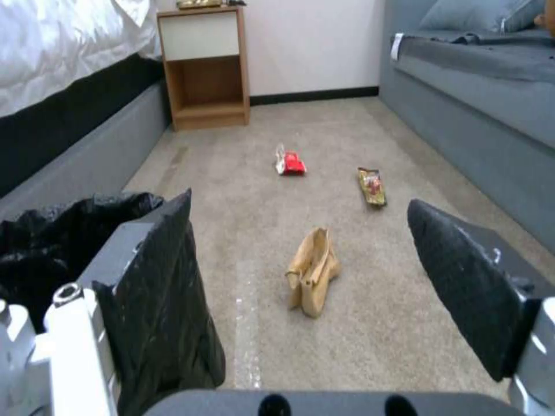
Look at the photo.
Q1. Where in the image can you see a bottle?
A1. I don't see the bottle anywhere in the frame.

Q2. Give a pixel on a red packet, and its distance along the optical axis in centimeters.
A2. (290, 164), 106.4 cm

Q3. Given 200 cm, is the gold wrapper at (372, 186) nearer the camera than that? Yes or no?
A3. Yes.

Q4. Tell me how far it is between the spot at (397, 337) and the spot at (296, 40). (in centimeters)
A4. The direct distance between the spot at (397, 337) and the spot at (296, 40) works out to 146.8 cm.

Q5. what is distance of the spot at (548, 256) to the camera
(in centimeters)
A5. The camera is separated from the spot at (548, 256) by 67.4 cm.

